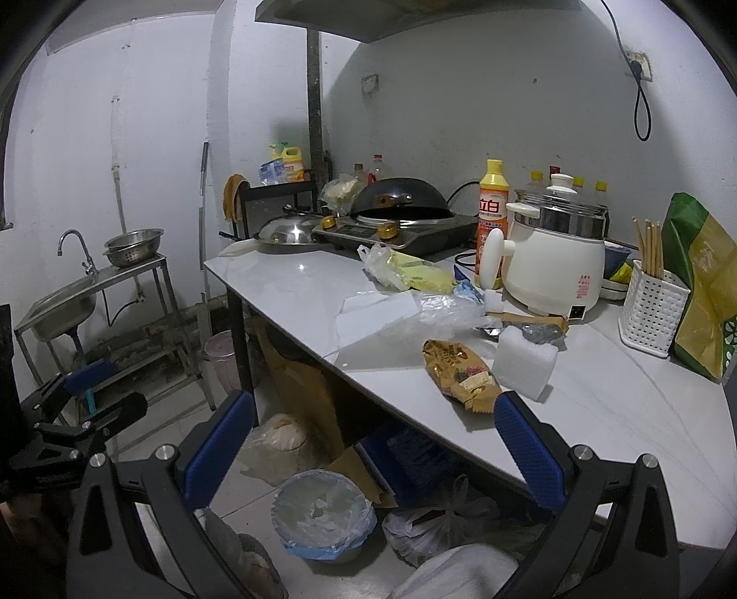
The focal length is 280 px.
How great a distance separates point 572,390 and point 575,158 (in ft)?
2.141

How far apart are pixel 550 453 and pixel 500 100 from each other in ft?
3.011

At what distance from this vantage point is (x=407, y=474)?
50.5cm

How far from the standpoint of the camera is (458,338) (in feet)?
1.116

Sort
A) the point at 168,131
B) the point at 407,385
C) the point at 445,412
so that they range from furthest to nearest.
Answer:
1. the point at 168,131
2. the point at 407,385
3. the point at 445,412

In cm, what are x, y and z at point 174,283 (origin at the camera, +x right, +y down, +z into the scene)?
(-116.9, -14.3, 136.2)

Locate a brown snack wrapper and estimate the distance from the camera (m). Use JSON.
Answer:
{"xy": [460, 373], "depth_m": 0.276}

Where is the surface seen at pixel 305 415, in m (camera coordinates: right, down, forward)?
(-0.244, 0.389, 0.947)

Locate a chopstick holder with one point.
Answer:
(651, 303)

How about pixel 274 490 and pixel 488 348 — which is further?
pixel 274 490

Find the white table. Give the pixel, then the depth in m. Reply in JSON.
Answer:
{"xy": [286, 281], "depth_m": 0.573}

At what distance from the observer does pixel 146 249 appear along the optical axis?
0.839 m

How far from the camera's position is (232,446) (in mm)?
85

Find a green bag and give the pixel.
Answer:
(704,286)

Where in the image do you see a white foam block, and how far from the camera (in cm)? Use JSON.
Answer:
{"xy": [525, 363], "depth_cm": 24.0}

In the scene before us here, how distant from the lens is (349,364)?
0.321m

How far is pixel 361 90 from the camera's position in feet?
3.115

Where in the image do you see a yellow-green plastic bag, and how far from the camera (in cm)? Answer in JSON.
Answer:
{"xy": [409, 272], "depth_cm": 41.7}

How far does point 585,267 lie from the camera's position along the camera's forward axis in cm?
32.3

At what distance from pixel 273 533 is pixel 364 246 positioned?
0.895m

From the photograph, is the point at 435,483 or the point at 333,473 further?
the point at 333,473

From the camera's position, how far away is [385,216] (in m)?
0.713

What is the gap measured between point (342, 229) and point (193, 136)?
1320 millimetres
